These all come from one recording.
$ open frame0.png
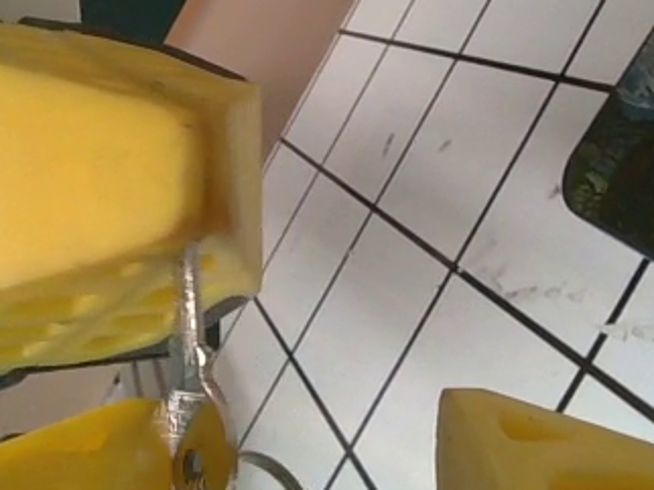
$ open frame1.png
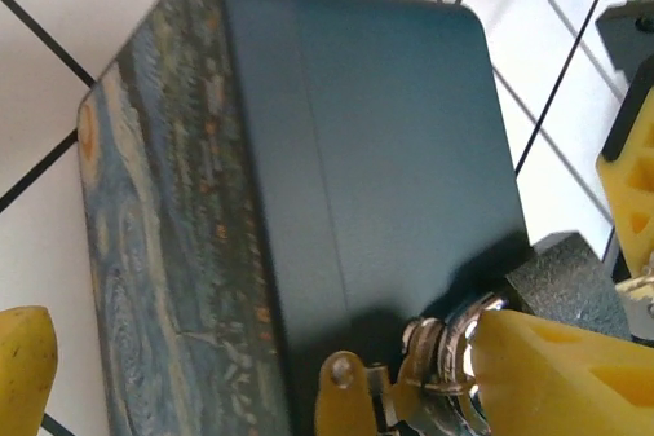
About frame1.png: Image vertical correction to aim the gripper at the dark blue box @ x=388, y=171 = Up.
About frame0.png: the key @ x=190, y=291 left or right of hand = Left.
